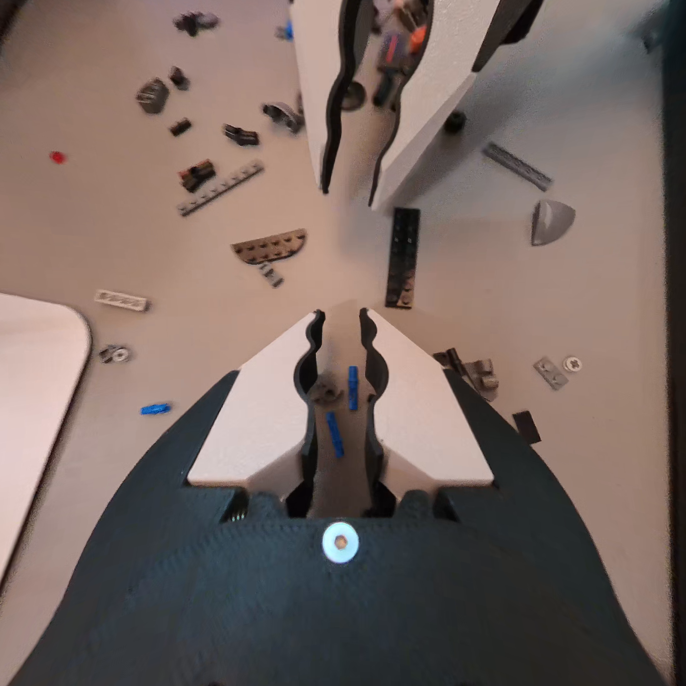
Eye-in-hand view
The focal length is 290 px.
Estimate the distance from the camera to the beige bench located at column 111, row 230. Depth: 19.5 centimeters.
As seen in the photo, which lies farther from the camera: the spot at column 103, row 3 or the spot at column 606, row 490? The spot at column 103, row 3, I'd say.
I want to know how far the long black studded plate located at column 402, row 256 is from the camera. That's 17.4 centimeters.
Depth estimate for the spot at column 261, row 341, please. 17.2 centimeters, roughly.
